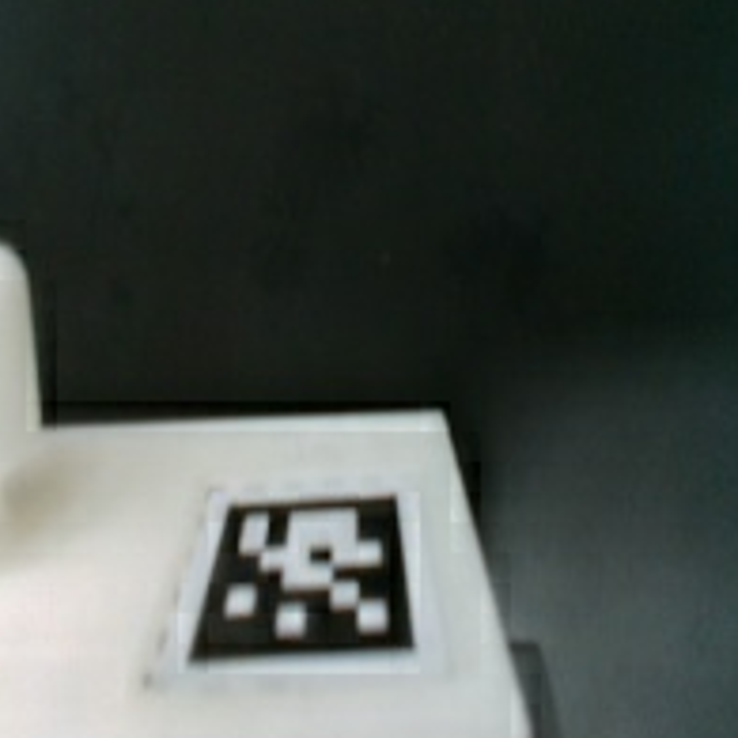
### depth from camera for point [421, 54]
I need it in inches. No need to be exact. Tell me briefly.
Roughly 3 in from the viewpoint.

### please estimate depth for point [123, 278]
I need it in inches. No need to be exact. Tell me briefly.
About 3 in.

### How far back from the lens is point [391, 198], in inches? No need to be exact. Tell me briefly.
I'd estimate 3 in.

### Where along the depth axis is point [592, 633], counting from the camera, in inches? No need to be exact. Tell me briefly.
About 4 in from the camera.

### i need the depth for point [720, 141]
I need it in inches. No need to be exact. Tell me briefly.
The camera is 3 in from point [720, 141].

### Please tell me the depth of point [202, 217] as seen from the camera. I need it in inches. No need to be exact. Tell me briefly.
I'd estimate 3 in.

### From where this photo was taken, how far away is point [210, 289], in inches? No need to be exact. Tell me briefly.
Estimated at 3 in.

